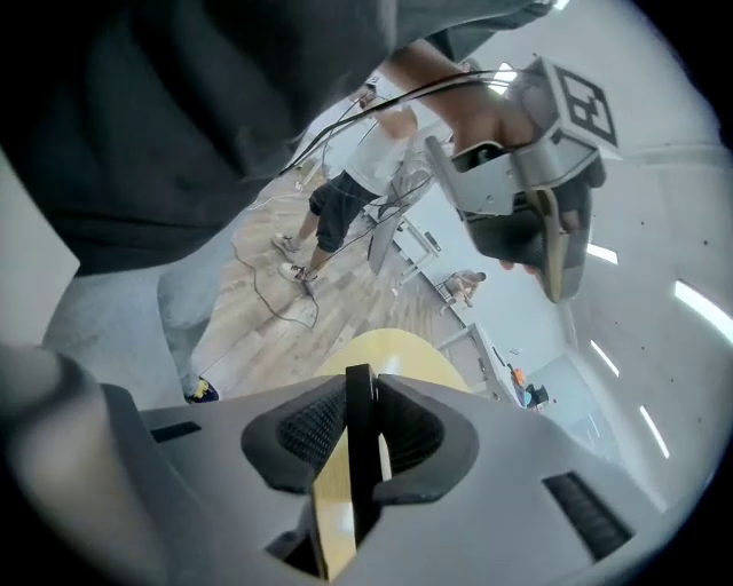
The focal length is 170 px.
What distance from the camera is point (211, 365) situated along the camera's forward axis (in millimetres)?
576

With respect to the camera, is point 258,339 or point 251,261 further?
point 251,261

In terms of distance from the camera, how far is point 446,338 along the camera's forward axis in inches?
112.84

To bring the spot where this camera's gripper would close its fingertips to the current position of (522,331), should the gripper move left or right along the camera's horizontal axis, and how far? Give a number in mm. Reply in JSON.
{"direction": "right", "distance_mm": 4543}

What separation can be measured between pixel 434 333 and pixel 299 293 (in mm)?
2204

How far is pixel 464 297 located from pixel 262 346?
374.5 centimetres

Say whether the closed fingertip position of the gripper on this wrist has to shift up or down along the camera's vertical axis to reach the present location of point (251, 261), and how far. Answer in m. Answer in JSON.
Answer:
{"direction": "up", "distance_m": 0.254}

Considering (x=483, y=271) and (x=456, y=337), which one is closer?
(x=456, y=337)

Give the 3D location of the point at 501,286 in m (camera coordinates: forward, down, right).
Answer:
(3.747, -0.118, 3.491)

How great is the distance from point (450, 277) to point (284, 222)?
3537mm

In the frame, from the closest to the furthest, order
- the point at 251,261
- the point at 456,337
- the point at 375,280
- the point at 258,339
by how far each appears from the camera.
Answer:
the point at 258,339
the point at 251,261
the point at 456,337
the point at 375,280

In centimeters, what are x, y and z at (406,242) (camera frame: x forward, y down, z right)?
(405.1, -119.8, 101.3)

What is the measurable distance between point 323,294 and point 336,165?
11.504 feet

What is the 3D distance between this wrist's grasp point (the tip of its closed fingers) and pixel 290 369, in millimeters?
910

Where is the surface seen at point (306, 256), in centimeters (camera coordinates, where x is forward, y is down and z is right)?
(148.0, -30.6, -51.5)

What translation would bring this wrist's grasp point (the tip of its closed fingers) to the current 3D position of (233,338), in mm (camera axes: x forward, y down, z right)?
(610, 178, -637)

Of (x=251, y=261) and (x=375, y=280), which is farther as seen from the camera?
(x=375, y=280)

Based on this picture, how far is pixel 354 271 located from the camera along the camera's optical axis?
6.436ft

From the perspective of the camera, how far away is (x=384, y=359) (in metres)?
0.259

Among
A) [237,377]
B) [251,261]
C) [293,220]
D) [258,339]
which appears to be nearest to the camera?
[237,377]

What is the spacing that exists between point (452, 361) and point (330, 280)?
7.579 feet

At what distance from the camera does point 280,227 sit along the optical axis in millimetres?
1466

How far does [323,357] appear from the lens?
102.9cm

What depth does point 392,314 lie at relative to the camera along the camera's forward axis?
198.8 centimetres

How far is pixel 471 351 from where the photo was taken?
364.1 cm

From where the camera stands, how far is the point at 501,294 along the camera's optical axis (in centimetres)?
381.0

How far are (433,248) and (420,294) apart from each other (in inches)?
44.24
